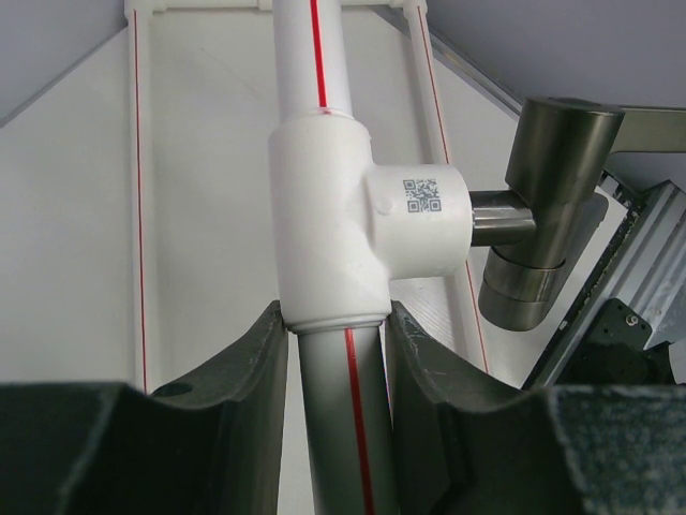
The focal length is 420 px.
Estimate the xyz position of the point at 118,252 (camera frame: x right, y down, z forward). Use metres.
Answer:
(-0.276, -0.010, 0.502)

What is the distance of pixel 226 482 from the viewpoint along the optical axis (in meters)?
0.065

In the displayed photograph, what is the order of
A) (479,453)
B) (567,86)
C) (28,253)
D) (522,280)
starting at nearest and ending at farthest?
(479,453)
(522,280)
(28,253)
(567,86)

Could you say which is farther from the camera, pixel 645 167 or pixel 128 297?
pixel 645 167

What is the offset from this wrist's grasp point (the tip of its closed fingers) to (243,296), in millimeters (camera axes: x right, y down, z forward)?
(-123, 25, 357)

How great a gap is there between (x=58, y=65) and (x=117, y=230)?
0.244 meters

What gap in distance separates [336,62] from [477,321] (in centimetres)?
44.3

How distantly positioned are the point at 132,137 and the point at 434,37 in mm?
469

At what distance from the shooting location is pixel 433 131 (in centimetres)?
58.9

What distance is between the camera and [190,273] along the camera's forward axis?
506mm

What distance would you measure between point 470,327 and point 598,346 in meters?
0.162

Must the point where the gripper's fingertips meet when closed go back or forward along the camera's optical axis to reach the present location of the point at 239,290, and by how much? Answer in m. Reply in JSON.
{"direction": "forward", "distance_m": 0.358}

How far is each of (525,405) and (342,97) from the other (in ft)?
0.400

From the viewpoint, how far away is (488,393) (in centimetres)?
7.0

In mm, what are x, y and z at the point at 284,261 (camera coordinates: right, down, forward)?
(-19, 0, 128)

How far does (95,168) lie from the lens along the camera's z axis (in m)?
0.525

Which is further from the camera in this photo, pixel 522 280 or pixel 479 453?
pixel 522 280

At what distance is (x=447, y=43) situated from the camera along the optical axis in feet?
2.153

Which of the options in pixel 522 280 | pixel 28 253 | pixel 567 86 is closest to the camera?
pixel 522 280

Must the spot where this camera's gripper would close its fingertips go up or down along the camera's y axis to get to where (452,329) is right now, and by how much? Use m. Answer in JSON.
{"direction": "down", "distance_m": 0.069}

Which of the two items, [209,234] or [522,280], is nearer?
[522,280]

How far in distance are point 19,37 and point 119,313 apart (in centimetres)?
34.2

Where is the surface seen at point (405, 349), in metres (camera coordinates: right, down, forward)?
(0.014, 0.021, 0.100)

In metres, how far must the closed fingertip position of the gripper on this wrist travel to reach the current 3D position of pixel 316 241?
0.036

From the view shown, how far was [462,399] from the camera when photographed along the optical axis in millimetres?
66

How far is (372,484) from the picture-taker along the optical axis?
0.373ft

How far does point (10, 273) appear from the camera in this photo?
481mm
